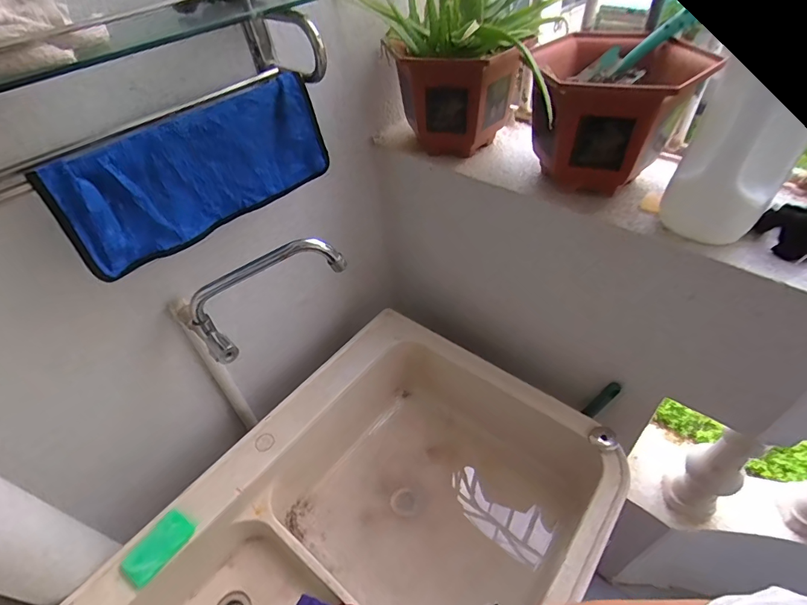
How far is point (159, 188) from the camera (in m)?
0.538
